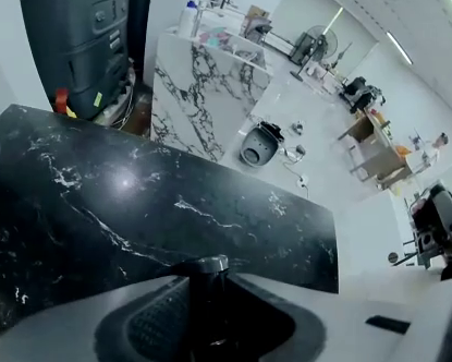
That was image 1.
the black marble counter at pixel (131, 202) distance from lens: 12.3 centimeters
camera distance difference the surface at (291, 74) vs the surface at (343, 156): 113.8 centimeters
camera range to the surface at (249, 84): 61.9 centimeters
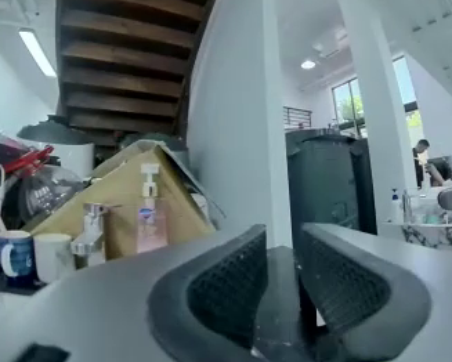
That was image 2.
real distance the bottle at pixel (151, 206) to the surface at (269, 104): 68.5 centimeters
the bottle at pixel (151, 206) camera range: 47.0 centimeters
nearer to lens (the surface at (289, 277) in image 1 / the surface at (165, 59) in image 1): The surface at (289, 277) in image 1
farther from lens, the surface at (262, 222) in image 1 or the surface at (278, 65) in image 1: The surface at (278, 65) in image 1
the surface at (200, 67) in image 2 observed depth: 212.5 centimeters
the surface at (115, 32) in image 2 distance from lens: 142.6 centimeters
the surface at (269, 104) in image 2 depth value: 89.7 centimeters
